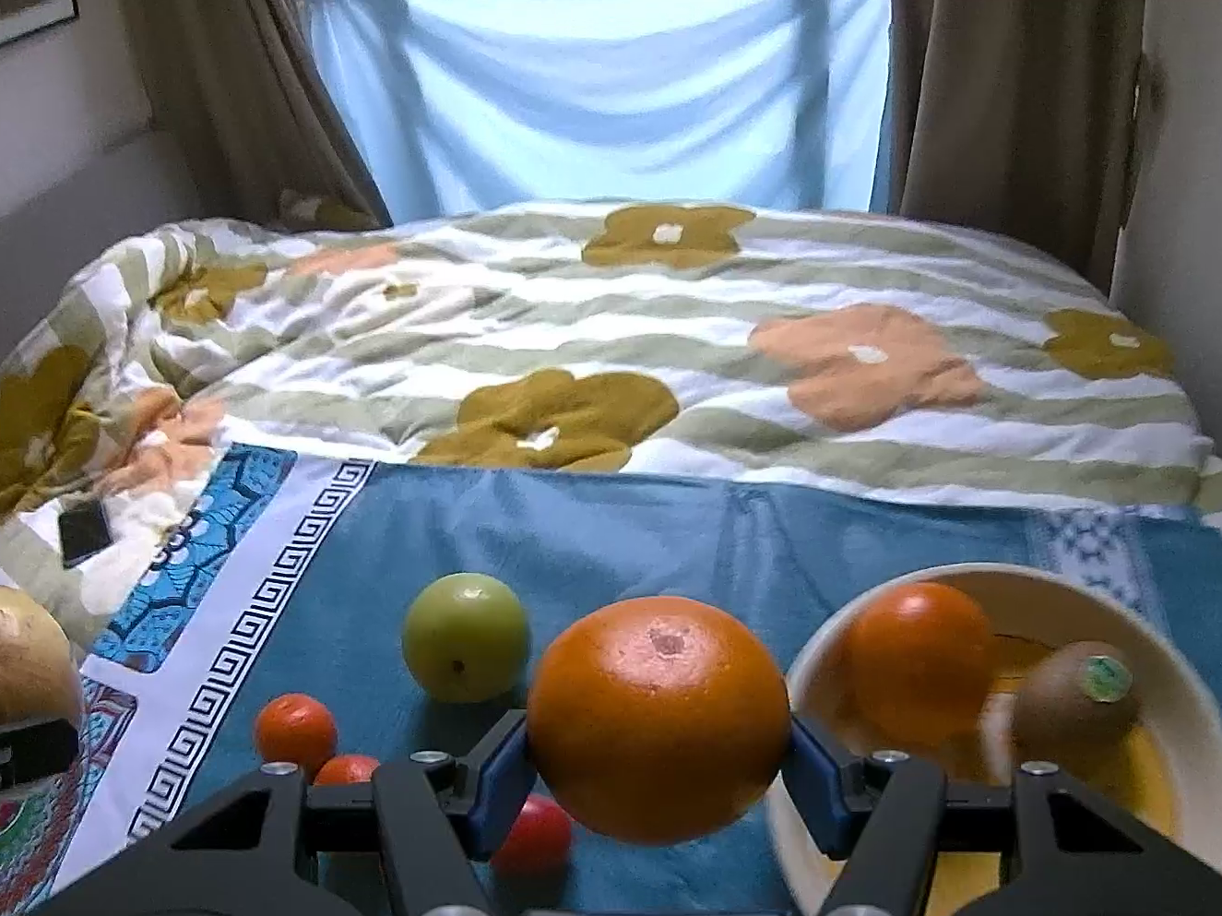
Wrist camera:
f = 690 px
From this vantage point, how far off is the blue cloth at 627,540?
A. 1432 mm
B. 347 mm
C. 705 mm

B

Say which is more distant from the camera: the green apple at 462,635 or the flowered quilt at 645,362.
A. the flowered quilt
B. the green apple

A

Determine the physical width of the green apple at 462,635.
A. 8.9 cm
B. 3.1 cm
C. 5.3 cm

C

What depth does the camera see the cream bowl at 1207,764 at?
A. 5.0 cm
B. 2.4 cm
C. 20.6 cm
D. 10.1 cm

C

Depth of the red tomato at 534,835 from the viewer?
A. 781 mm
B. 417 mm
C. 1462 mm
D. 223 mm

D

